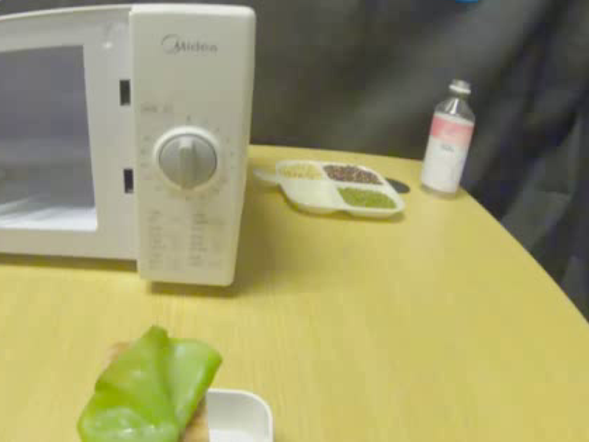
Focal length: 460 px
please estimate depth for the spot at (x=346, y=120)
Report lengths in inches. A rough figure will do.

30 inches

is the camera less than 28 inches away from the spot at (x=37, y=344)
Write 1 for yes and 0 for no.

1

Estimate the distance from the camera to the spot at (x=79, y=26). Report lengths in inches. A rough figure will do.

11 inches

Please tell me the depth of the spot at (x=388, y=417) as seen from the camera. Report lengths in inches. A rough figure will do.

12 inches

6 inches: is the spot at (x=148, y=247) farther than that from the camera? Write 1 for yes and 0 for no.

1

